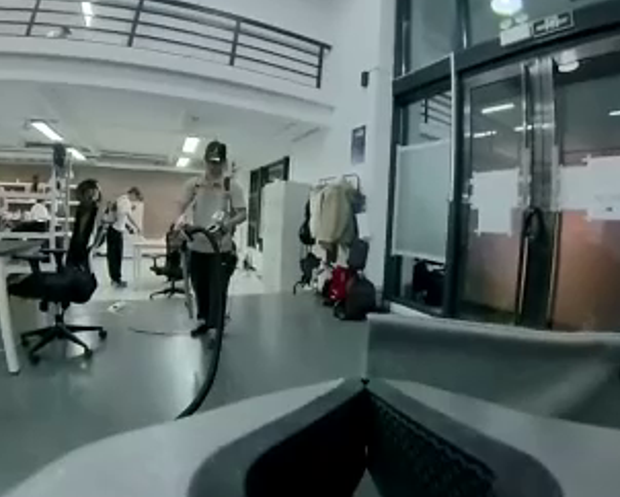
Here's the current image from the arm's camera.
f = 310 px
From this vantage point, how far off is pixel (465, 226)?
About 265.7 centimeters

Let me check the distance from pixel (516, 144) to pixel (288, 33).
About 355.5 centimeters

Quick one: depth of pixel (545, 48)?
About 175.5 centimeters

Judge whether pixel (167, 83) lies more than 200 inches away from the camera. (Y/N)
N

